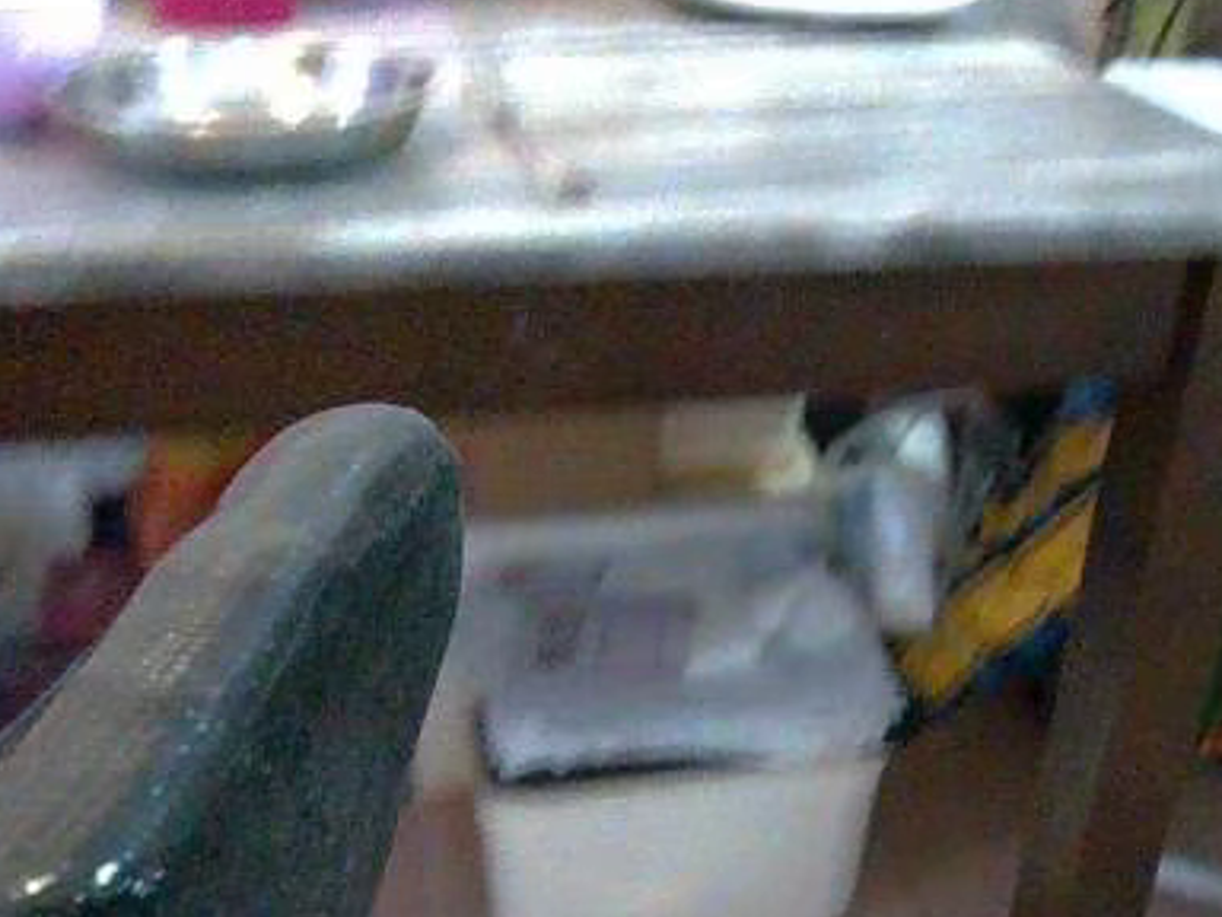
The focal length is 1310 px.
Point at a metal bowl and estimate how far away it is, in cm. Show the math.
Location: (246, 97)
Opposite edges: (58, 106), (421, 106)
Size in pixels = 421 - 58 = 363 px
Physical size ~ 14.0 cm
Distance from the camera = focal length * physical size / size in pixels = 1310 * 14.0 / 363 = 50.5 cm
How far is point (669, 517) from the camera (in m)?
1.062
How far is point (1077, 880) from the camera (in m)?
0.787
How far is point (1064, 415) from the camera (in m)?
0.988
